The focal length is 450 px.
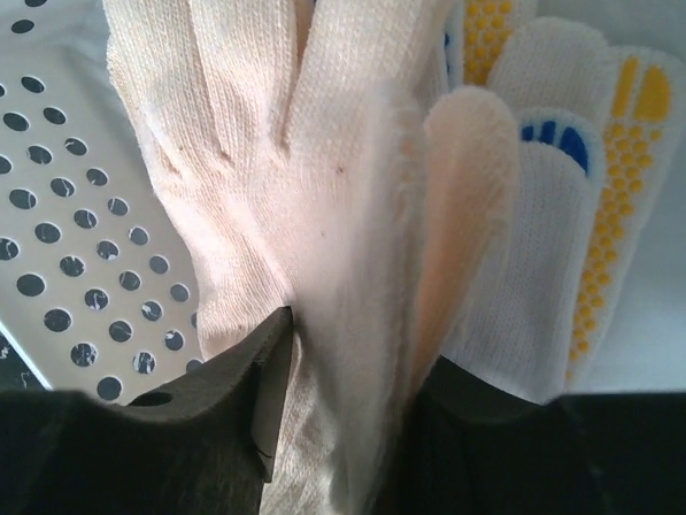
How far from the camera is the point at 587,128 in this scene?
0.118 metres

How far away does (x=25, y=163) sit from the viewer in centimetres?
16.8

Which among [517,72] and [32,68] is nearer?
[517,72]

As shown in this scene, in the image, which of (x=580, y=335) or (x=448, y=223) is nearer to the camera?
(x=448, y=223)

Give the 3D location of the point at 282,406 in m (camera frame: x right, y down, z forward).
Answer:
(-0.017, 0.042, 0.128)

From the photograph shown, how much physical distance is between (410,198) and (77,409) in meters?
0.064

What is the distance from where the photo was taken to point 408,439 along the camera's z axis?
8.4cm

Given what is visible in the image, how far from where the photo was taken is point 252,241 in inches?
5.20

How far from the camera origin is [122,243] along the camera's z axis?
7.22 inches

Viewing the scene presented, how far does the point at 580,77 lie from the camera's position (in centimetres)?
11.5

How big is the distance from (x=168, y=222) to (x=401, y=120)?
0.486ft

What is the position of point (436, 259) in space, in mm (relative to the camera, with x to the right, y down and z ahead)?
(20, 0, 98)

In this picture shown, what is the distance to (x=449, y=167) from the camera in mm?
95

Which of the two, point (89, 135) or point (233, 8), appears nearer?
point (233, 8)

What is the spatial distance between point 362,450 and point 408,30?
0.292ft

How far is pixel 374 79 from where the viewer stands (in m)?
0.098

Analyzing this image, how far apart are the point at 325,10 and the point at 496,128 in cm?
4.6
